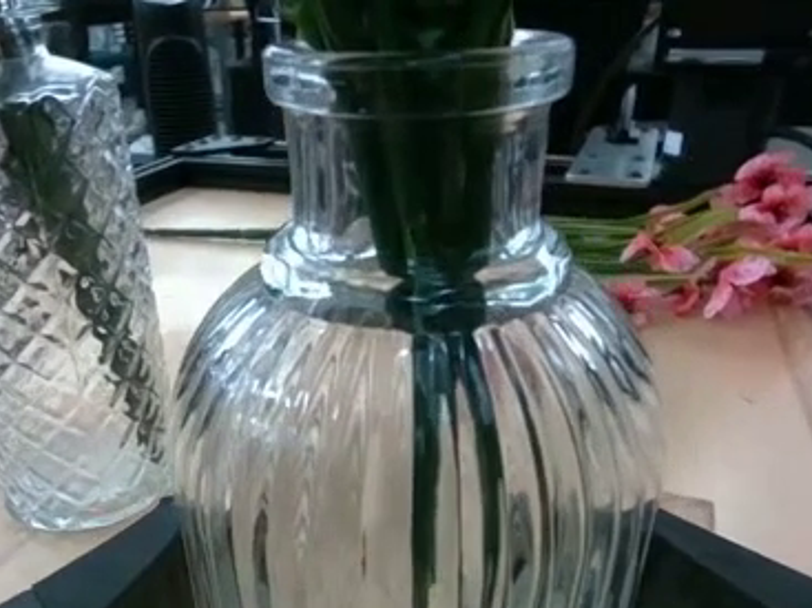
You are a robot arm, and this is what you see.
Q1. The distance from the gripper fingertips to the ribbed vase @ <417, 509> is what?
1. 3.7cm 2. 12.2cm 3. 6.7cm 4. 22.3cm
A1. 1

